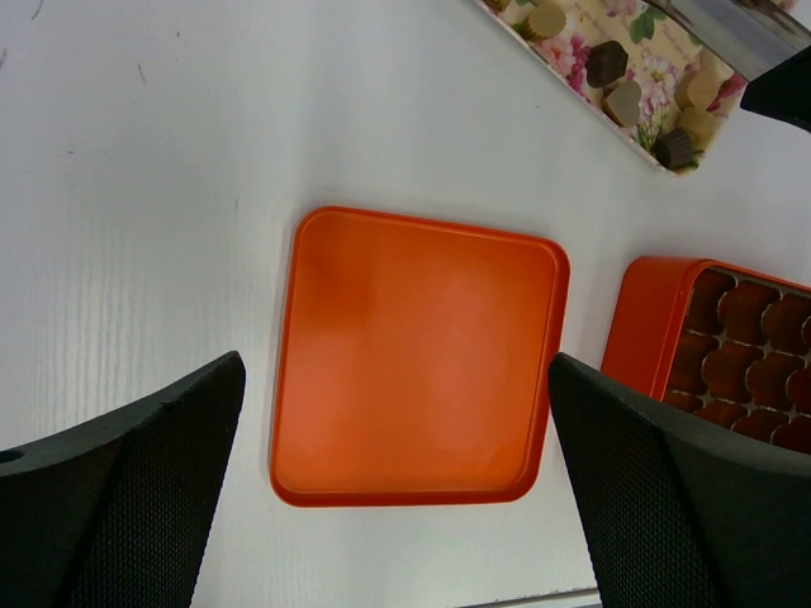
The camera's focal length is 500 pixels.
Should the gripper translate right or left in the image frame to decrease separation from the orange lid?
Right
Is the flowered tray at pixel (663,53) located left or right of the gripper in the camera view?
Right
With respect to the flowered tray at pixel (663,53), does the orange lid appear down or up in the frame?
Down
